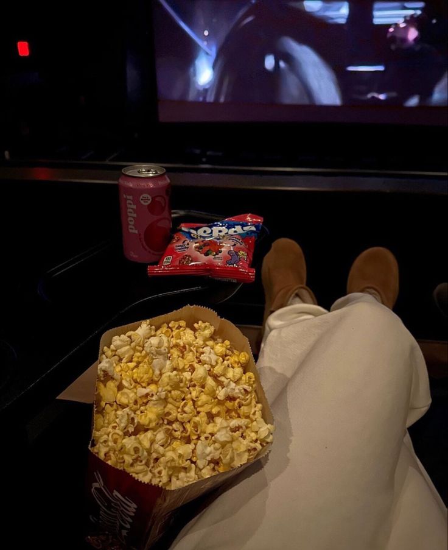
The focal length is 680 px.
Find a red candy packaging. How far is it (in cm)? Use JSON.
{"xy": [212, 250], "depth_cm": 84.4}
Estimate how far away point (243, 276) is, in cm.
80.5
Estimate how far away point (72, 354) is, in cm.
68.9
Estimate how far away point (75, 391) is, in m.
0.87
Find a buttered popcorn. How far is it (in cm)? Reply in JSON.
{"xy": [176, 405], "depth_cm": 64.6}
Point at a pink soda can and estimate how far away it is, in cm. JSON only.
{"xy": [145, 212], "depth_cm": 83.9}
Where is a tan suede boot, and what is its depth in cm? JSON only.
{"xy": [284, 276], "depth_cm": 119.3}
